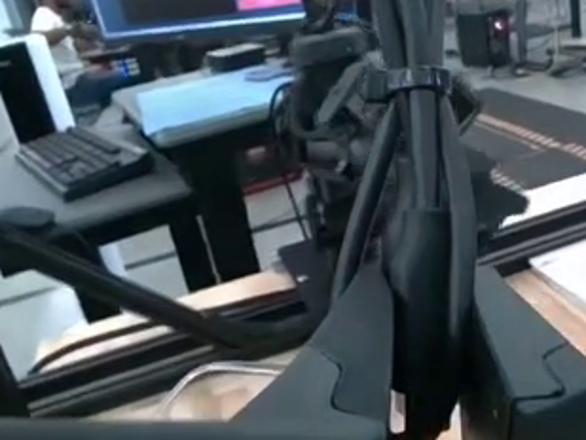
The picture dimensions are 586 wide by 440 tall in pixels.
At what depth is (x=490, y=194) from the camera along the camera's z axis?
0.417 meters

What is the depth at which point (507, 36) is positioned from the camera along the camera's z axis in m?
5.353

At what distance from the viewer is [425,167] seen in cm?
9.7

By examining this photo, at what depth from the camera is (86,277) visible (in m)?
0.561

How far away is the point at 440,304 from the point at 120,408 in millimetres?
577

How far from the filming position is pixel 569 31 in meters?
5.263

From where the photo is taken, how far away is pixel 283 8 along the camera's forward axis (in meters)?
0.874

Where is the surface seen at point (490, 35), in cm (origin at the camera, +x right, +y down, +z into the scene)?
(183.0, -171.3, 544.1)

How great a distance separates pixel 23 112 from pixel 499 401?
6.105 ft

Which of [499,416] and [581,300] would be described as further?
[581,300]

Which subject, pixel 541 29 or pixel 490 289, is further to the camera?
pixel 541 29

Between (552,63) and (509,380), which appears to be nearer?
(509,380)

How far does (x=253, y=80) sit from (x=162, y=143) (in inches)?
13.06

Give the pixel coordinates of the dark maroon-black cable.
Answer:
(416, 133)

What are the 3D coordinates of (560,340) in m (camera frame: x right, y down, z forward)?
(0.033, 0.015, 0.072)

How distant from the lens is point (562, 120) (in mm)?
4024

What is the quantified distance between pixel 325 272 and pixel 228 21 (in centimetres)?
50.9

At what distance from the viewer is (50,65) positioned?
5.805 ft
